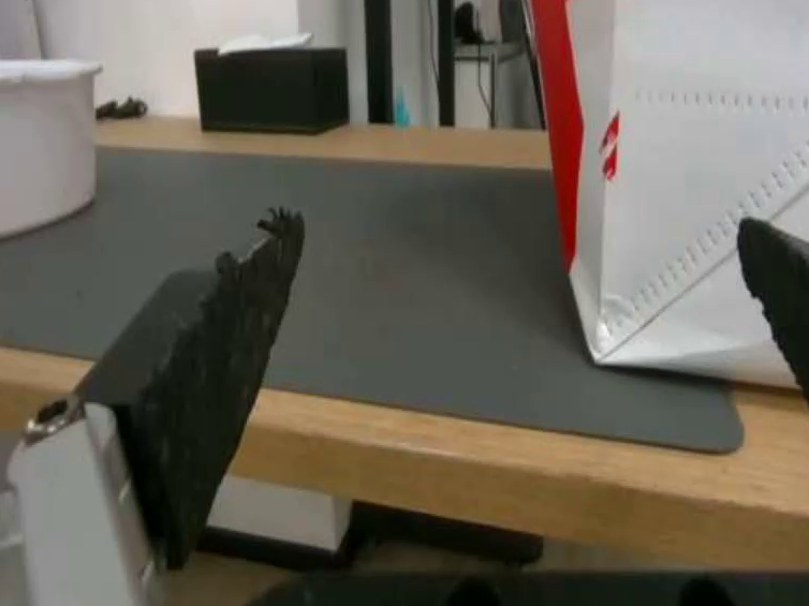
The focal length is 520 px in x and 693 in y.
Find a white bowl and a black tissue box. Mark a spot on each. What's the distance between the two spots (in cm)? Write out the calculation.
White bowl: at (29, 116), depth ≈ 38.1 cm
Black tissue box: at (276, 89), depth ≈ 78.1 cm
Gap in the image plane ≈ 10.0 cm
Depth gap = 78.1 - 38.1 = 40.0 cm
Distance = √(gap in the image plane² + depth gap²) = √(10.0² + 40.0²) = 41.2 cm
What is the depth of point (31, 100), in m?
0.380
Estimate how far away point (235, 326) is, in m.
0.093
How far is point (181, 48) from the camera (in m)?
0.934
